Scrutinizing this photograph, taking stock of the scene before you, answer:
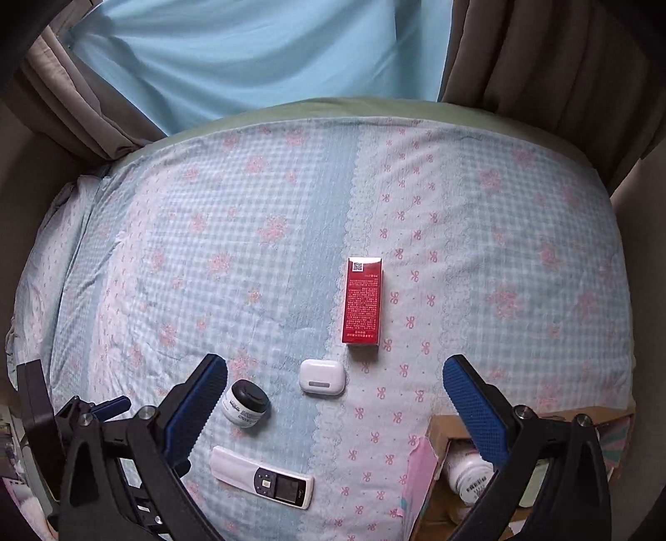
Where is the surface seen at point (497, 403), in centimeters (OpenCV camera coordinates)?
(5.8, 4.2, 6.9)

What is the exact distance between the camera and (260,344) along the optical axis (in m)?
0.339

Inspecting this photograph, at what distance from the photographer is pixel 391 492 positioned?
247mm

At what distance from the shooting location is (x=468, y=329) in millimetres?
290

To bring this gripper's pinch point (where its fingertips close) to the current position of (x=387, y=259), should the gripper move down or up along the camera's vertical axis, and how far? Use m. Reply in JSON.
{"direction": "up", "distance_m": 0.070}

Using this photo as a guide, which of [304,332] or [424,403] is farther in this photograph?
[304,332]

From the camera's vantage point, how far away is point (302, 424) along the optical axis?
298 millimetres

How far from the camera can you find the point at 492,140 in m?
0.351

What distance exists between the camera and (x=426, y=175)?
1.197 feet

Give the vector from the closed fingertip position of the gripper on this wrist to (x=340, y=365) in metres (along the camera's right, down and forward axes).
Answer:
(0.008, 0.063, 0.173)

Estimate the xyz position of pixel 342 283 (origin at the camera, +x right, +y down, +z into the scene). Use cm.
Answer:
(1.2, -0.1, 34.3)

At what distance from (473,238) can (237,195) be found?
1.317 feet

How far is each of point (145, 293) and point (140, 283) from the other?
34 mm

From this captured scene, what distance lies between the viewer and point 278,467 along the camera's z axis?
282 millimetres

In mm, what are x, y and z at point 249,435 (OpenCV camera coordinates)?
(-118, 215, 302)

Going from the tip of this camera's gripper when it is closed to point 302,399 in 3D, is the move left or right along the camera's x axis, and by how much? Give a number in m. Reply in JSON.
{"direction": "left", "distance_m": 0.041}

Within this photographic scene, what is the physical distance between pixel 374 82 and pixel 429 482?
2.929 feet

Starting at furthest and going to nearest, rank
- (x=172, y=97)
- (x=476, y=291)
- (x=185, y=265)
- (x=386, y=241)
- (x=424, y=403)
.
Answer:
(x=172, y=97) > (x=185, y=265) > (x=386, y=241) > (x=476, y=291) > (x=424, y=403)

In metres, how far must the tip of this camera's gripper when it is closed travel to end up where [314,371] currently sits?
0.189

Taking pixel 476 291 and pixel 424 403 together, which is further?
pixel 476 291

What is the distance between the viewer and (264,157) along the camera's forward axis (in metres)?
0.438

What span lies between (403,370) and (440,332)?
0.066m

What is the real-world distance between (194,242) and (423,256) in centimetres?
38.6

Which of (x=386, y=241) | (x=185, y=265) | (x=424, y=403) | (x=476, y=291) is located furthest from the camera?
(x=185, y=265)

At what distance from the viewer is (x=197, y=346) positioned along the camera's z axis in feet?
1.163

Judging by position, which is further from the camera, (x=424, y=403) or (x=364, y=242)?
(x=364, y=242)

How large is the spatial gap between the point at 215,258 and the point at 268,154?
224 mm
